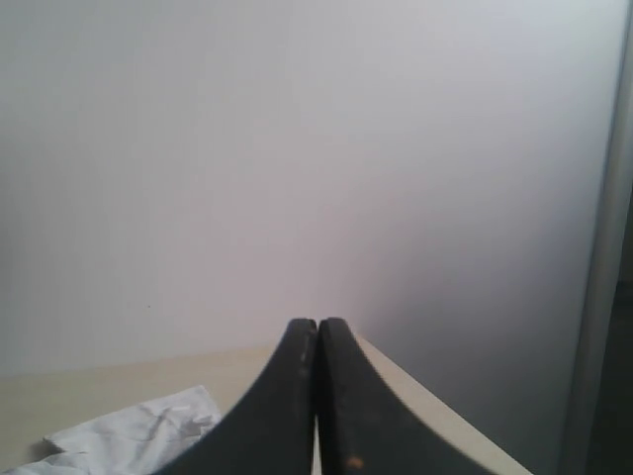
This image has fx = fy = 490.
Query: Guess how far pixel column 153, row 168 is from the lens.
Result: approximately 63.8 centimeters
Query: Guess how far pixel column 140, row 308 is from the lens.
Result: approximately 67.4 centimeters
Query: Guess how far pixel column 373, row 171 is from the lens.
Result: approximately 74.7 centimeters
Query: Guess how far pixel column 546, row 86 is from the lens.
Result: approximately 81.9 centimeters
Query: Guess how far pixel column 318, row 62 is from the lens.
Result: approximately 68.1 centimeters
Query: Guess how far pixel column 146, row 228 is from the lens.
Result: approximately 65.2 centimeters
